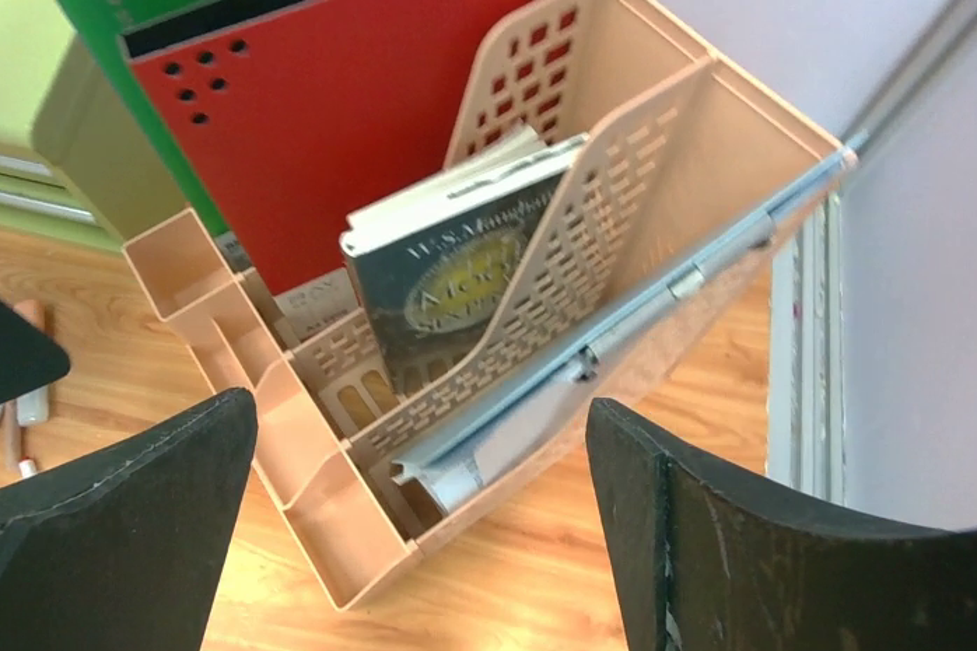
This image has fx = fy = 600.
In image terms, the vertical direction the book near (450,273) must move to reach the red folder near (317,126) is up.
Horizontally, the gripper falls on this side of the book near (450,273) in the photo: left
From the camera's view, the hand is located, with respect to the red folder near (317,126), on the right.
